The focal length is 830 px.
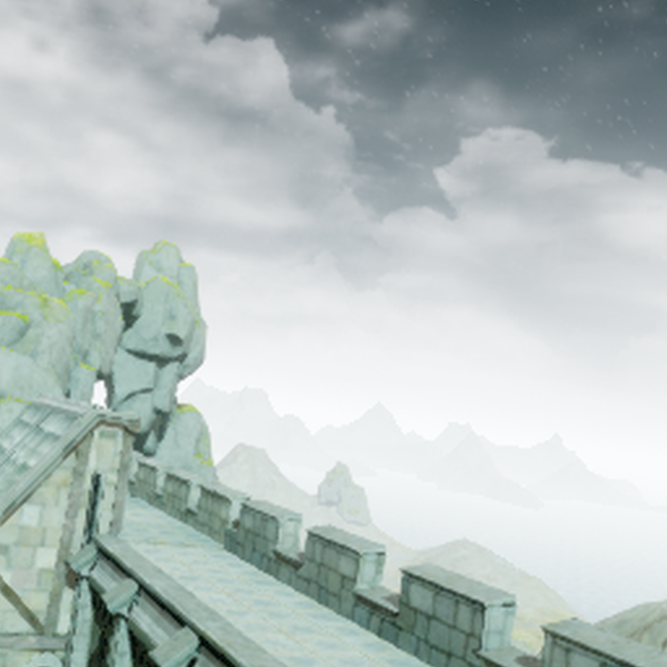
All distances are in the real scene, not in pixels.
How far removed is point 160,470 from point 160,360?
27.1 meters

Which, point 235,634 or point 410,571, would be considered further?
point 410,571

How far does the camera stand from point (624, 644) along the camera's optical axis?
1217cm

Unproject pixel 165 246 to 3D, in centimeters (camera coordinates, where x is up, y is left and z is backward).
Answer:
(605, 1254, -5920)

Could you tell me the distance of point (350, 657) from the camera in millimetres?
14502

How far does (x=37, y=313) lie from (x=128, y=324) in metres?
17.5

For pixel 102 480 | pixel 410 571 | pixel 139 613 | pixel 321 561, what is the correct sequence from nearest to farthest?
1. pixel 410 571
2. pixel 139 613
3. pixel 321 561
4. pixel 102 480

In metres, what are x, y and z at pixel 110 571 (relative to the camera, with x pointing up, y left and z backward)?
(-5.93, 5.56, -19.78)

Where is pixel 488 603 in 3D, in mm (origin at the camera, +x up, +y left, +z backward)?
(-4413, -2349, -14044)

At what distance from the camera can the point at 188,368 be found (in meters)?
57.5

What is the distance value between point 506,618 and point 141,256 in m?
48.3

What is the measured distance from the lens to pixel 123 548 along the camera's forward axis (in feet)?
65.5

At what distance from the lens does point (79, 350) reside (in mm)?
43144

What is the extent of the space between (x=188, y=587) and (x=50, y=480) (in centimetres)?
579

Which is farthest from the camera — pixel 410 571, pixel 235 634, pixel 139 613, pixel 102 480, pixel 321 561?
pixel 102 480

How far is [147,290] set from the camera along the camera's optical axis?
55.5m

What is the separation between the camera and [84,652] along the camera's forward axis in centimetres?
2064

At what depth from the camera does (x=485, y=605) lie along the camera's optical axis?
14021 millimetres

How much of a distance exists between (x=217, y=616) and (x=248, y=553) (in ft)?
21.4

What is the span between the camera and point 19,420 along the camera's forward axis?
27.8 m

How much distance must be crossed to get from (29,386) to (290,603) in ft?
74.5

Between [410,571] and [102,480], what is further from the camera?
[102,480]

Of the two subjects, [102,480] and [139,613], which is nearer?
[139,613]
